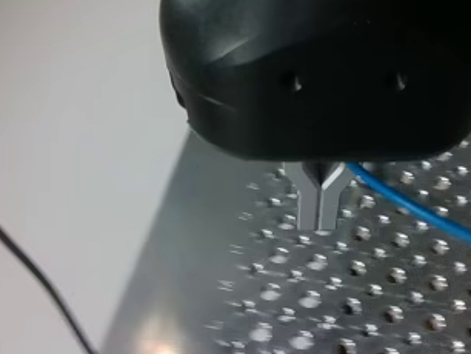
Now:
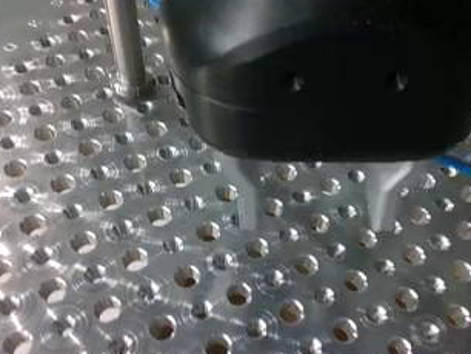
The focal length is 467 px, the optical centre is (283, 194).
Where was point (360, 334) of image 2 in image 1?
out of view
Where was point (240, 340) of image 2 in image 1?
out of view
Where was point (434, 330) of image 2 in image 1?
out of view
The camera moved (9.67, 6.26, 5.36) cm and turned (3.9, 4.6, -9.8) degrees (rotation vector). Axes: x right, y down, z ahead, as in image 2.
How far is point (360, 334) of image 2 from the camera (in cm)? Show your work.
In image 1: out of view, so can't triangulate
Depth by eye ≈ 16.8 cm
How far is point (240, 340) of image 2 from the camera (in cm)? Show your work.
In image 1: out of view, so can't triangulate
Depth by eye ≈ 16.1 cm
